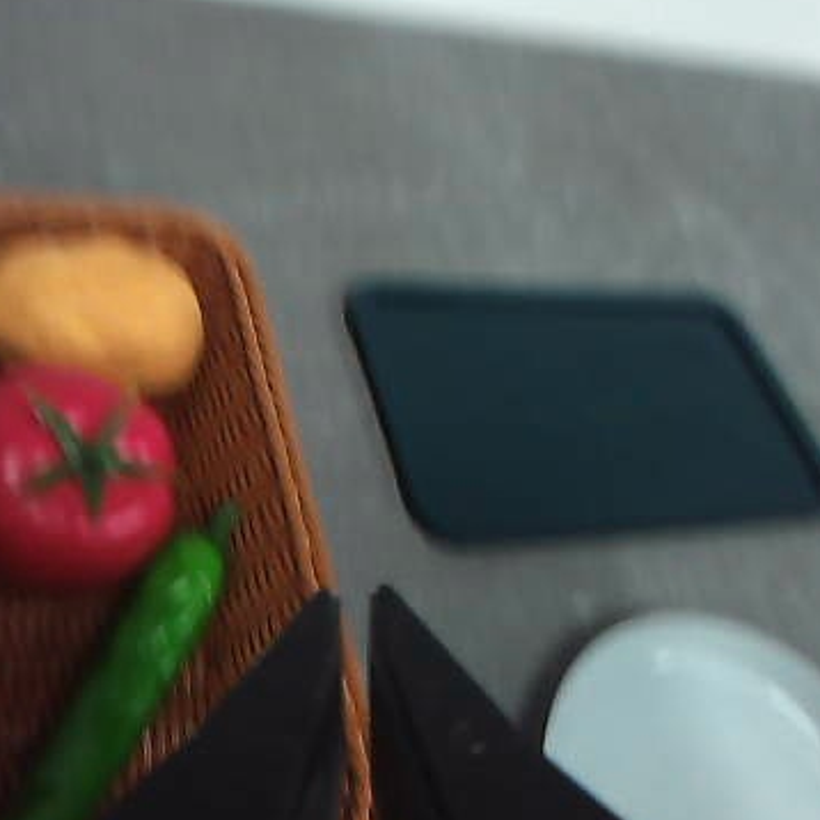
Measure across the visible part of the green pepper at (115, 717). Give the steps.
Physical size ≈ 2.5 cm
Endpoints: (76, 694), (141, 733)
Apparent size = √((141 − 76)² + (733 − 694)²) = 76 px
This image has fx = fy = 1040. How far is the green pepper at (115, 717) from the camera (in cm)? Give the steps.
Distance from the camera = focal length × physical size / apparent size = 1040 × 2.5 / 76 = 34.2 cm
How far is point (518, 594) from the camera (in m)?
0.474
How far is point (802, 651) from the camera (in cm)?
51.0
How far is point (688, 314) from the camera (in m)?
0.645
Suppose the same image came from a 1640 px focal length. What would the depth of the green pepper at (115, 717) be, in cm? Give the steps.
Distance from the camera = focal length × physical size / apparent size = 1640 × 2.5 / 76 = 53.9 cm
